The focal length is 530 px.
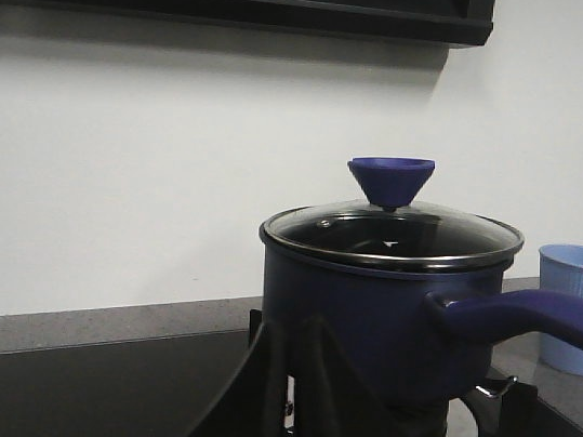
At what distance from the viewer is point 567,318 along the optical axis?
206 millimetres

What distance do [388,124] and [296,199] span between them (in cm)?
14.5

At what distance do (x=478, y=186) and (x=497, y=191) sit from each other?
0.104 ft

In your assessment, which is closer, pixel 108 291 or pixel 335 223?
pixel 335 223

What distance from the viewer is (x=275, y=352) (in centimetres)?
9.5

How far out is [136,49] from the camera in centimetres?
53.1

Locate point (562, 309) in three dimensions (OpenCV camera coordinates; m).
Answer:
(0.106, 0.036, 0.211)

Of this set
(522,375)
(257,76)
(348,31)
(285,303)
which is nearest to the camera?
(285,303)

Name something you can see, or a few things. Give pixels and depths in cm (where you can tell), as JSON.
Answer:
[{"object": "glass lid", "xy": [392, 236]}, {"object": "blue cone-shaped knob", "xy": [392, 179], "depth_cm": 33.2}, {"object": "long blue handle", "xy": [554, 321], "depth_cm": 21.0}]

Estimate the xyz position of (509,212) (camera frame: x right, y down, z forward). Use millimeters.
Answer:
(300, -8, 733)

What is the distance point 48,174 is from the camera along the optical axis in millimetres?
530

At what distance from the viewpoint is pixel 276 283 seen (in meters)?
0.338

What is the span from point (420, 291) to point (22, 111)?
41.8 cm

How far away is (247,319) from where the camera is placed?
57.3 cm

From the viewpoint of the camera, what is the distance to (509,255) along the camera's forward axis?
1.003 ft

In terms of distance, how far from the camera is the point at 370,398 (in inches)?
3.23

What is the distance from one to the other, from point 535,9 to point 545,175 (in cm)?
21.9

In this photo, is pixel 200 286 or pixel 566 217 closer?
pixel 200 286
